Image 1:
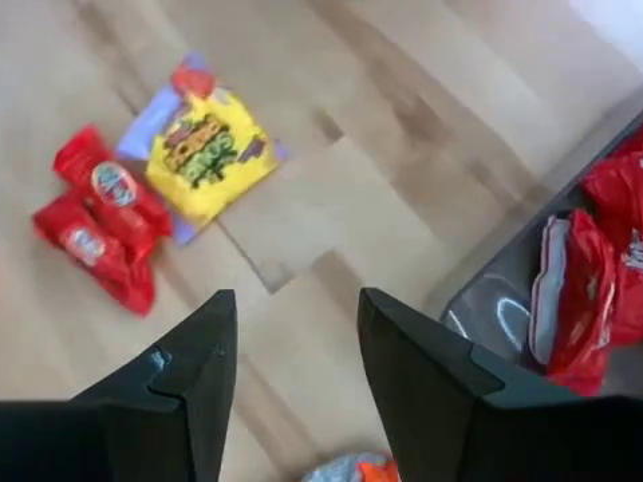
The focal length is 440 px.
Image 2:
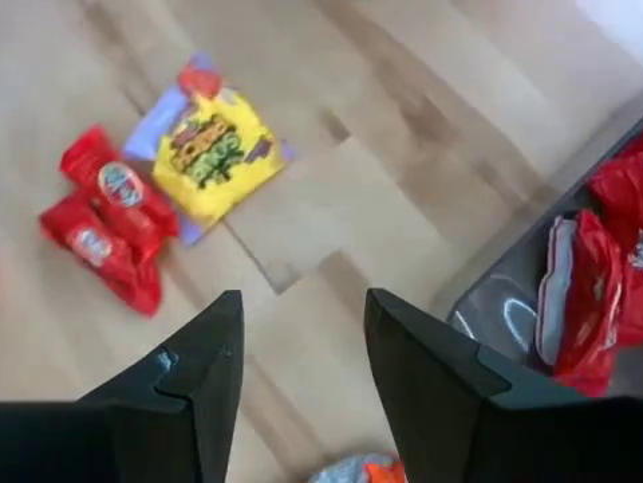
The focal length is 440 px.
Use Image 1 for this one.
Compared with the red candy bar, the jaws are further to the right in the image.
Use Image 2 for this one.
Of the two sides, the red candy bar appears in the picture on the left.
